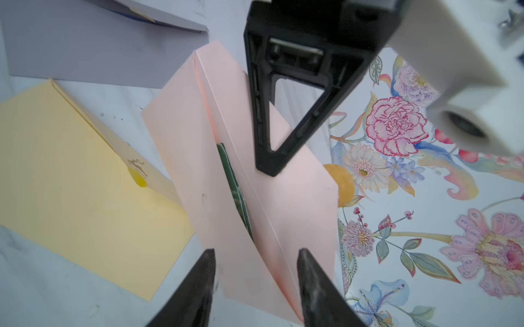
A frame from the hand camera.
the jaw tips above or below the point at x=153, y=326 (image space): above
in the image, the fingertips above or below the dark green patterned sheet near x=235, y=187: below
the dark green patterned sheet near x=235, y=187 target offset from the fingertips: 0.02 m left / 0.01 m up / 0.05 m forward
